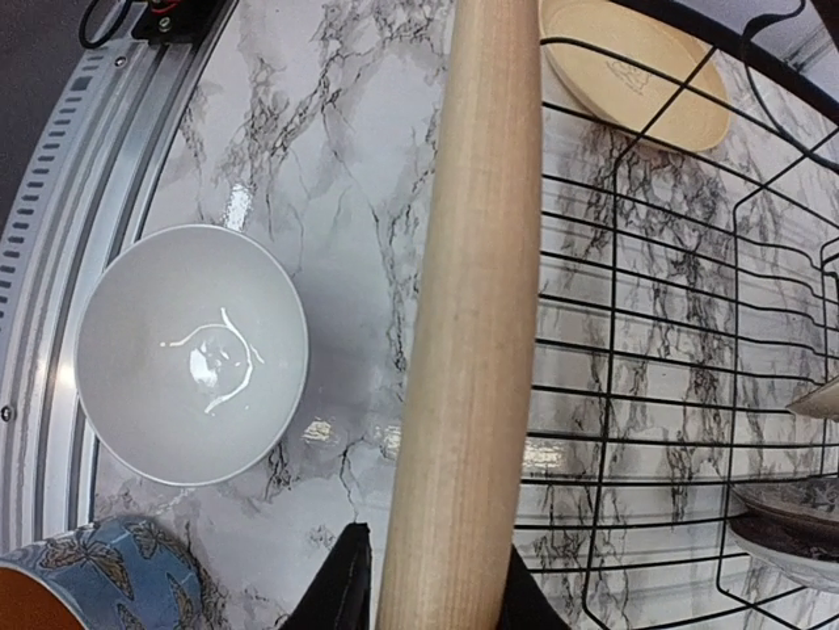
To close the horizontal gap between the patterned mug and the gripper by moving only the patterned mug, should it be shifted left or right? right
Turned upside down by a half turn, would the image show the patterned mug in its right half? yes
